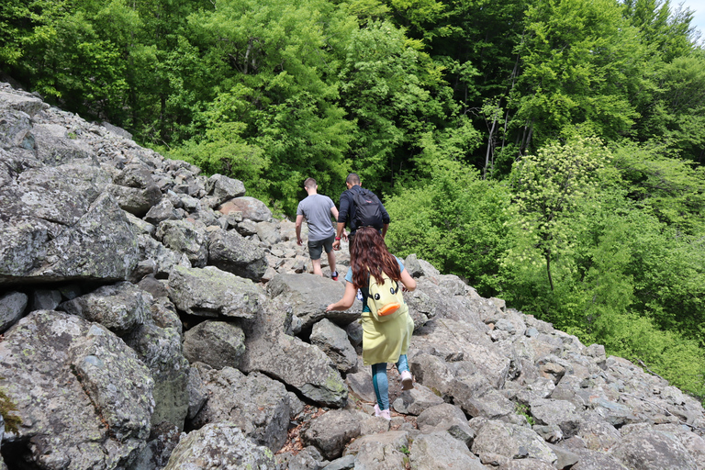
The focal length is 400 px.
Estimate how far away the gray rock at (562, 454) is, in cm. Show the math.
Edges: (546, 443), (578, 456)
True size ≈ 39.2 cm
Size in the image = √((578 - 546)² + (456 - 443)²) = 35 px
Distance from the camera = focal length · true size / size in the image = 400 · 39.2 / 35 = 448.0 cm
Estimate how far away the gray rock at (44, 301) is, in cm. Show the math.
Edges: (31, 300), (61, 300)
True size ≈ 24.9 cm
Size in the image = 61 - 31 = 30 px
Distance from the camera = focal length · true size / size in the image = 400 · 24.9 / 30 = 332.0 cm
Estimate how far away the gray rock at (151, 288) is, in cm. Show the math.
Edges: (141, 279), (168, 296)
True size ≈ 37.6 cm
Size in the image = √((168 - 141)² + (296 - 279)²) = 32 px
Distance from the camera = focal length · true size / size in the image = 400 · 37.6 / 32 = 470.0 cm
